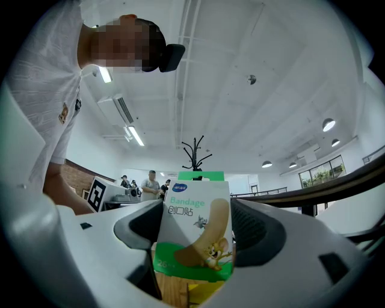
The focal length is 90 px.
The distance between the lens and the spot at pixel (229, 128) is 14 ft.
The picture puts the spot at pixel (238, 144) at a depth of 17 ft.
Comparing the spot at pixel (201, 88) and the coat stand @ (194, 151), the smaller distance from the camera belongs to the coat stand @ (194, 151).
The z-distance from the camera to the spot at pixel (141, 122) is 12 ft.
